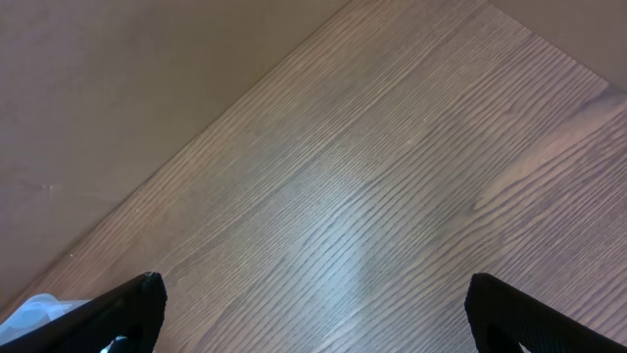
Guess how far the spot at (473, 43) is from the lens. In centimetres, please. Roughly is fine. 49 centimetres
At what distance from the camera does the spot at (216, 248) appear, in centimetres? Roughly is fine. 49 centimetres
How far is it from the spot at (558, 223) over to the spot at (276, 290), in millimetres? 388 millimetres
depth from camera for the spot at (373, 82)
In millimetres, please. 504 millimetres
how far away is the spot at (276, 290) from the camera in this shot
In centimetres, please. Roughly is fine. 46 centimetres
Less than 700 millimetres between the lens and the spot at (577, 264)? yep
